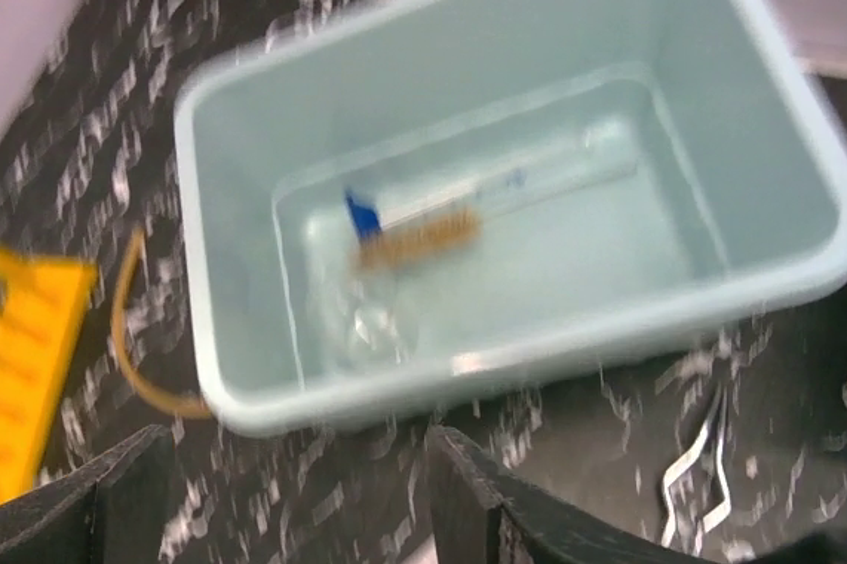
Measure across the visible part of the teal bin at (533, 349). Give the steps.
True span: about 29.3 cm
Opposite edges: (186, 258), (829, 105)
Apparent span = sqrt((829 - 186)^2 + (258 - 105)^2) = 661 px
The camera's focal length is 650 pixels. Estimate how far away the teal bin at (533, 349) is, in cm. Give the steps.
Distance = focal length * true span / apparent span = 650 * 29.3 / 661 = 28.8 cm
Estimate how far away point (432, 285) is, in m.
0.443
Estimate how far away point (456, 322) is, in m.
0.430
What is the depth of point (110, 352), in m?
0.519
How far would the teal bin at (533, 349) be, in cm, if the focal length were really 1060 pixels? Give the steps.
Distance = focal length * true span / apparent span = 1060 * 29.3 / 661 = 47.0 cm
